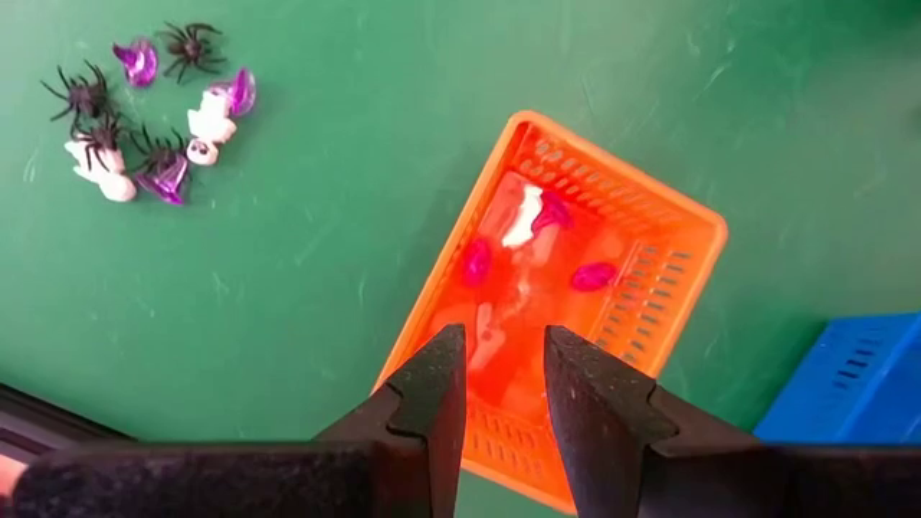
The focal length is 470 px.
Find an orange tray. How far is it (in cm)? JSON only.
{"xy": [641, 229], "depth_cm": 24.9}
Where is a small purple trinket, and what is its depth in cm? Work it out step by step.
Pixel: (135, 55)
Opposite edges: (131, 44), (150, 82)
Size in pixels = sqrt((150 - 131)^2 + (82 - 44)^2) = 42 px
True size: about 2.0 cm
Distance from the camera = focal length * true size / size in pixels = 470 * 2.0 / 42 = 22.4 cm
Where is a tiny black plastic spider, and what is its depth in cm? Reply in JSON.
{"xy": [190, 48], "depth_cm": 23.4}
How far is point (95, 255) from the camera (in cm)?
23.9
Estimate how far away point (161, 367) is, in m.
0.25
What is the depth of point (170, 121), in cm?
23.7
